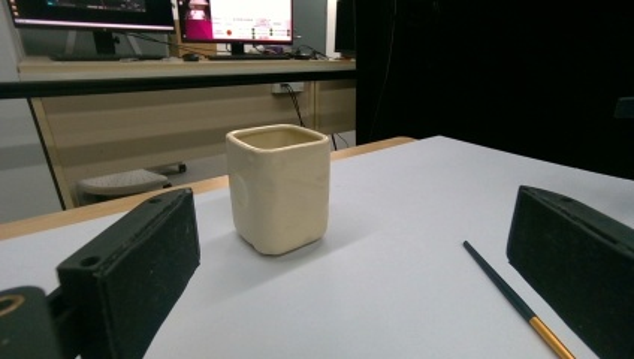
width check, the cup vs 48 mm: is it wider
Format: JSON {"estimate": true}
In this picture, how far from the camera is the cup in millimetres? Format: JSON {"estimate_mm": 268}
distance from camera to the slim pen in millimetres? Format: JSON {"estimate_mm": 223}
